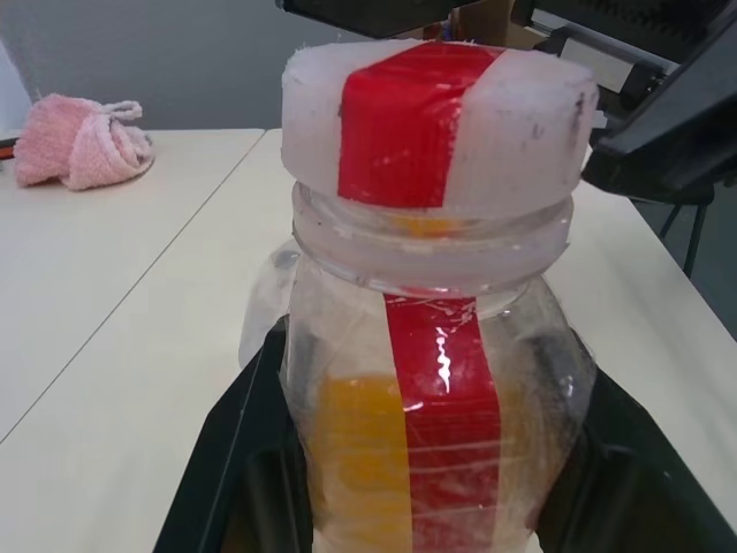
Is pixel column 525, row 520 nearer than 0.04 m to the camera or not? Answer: No.
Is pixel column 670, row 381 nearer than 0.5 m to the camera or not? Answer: Yes.
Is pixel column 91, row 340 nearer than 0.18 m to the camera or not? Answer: No.
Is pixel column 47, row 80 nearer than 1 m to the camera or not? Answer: Yes.
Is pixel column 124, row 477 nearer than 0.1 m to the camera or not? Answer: No.
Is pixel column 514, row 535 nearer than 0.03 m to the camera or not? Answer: No.
